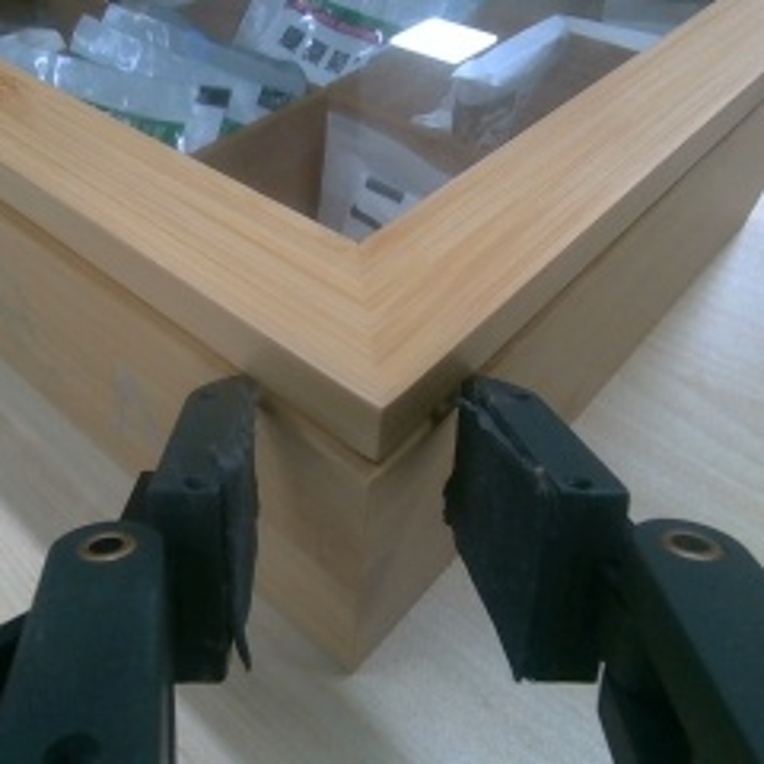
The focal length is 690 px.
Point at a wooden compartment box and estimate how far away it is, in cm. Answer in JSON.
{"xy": [144, 272], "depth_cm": 9.5}
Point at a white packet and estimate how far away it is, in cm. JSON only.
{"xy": [380, 176], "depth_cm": 16.4}
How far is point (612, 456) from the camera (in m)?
0.19
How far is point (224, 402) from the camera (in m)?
0.09
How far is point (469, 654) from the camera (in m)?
0.15
